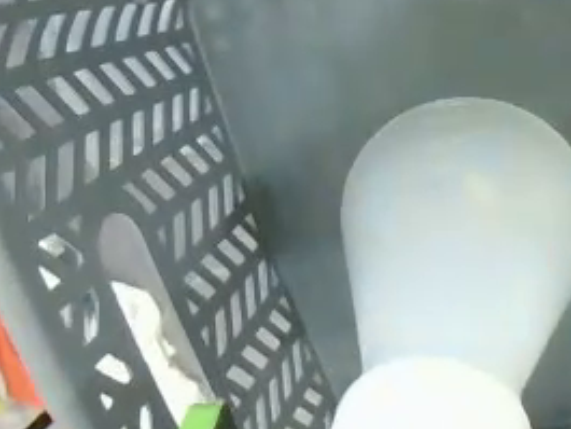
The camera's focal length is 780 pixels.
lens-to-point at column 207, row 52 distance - 270 millimetres.
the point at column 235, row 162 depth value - 279 millimetres.
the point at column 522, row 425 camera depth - 134 millimetres.
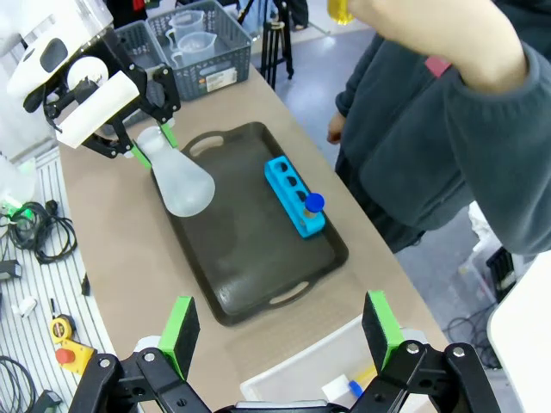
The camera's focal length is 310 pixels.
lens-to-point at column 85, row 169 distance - 677 millimetres.
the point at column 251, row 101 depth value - 782 millimetres.
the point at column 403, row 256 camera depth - 1608 millimetres.
